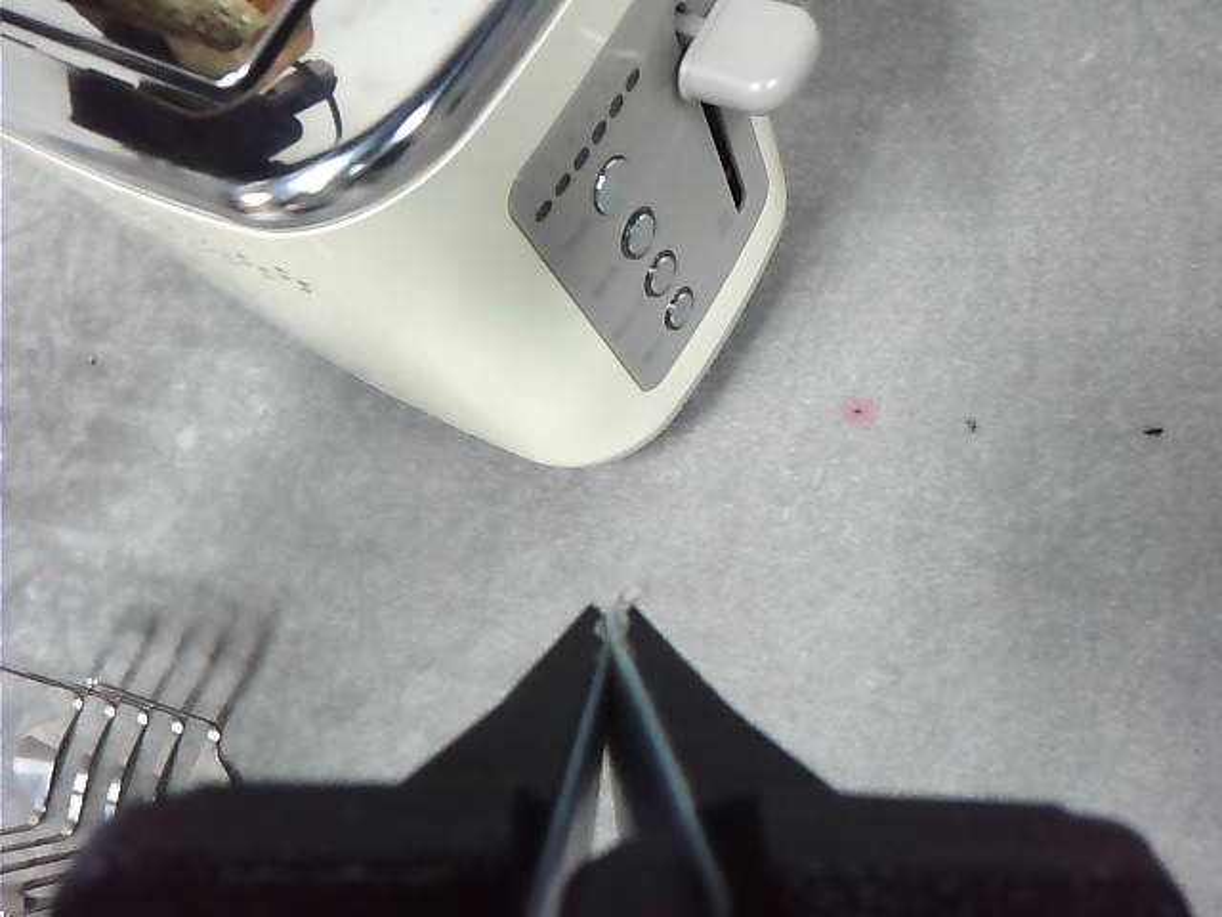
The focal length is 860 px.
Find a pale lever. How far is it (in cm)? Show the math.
Pixel: (749, 48)
Endpoints: (691, 41), (812, 68)
Span in the image = √((812 − 691)² + (68 − 41)²) = 124 px
Actual span ≈ 2.9 cm
Depth = focal length × actual span ÷ span in the image = 860 × 2.9 ÷ 124 = 20.1 cm
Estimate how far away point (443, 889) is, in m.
0.05
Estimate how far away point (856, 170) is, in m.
0.34
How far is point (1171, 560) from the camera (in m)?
0.26
